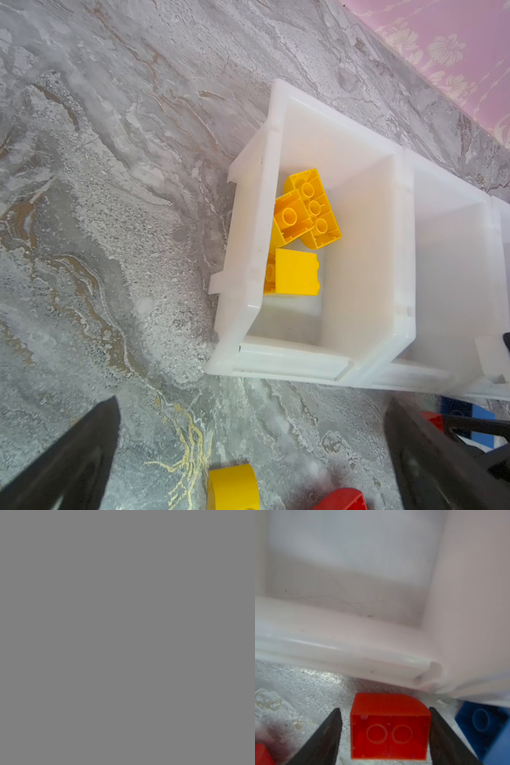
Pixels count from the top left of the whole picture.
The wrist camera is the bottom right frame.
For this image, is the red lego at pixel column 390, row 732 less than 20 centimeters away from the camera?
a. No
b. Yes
b

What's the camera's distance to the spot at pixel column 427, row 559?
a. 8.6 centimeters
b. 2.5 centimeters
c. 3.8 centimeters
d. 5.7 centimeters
a

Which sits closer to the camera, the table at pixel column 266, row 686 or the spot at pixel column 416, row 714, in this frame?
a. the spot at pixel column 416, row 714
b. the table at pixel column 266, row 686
a

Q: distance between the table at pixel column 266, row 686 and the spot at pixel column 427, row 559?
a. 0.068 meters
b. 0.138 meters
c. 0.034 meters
b

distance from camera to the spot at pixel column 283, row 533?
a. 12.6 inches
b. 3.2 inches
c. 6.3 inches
b

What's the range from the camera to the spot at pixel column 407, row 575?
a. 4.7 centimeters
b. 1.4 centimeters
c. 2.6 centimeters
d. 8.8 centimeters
d

